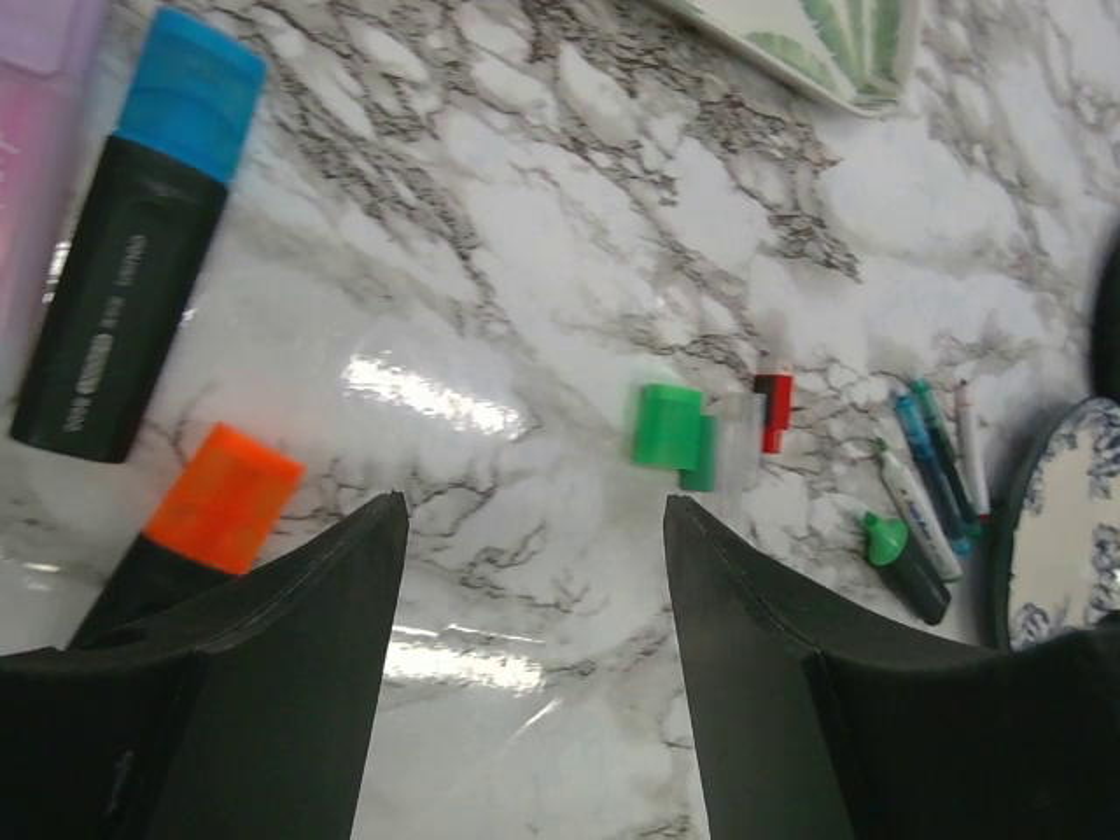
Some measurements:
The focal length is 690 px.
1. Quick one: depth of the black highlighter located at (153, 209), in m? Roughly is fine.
About 0.16 meters
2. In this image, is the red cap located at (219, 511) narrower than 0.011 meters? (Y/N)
N
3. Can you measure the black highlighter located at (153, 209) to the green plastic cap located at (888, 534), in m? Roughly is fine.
About 0.32 meters
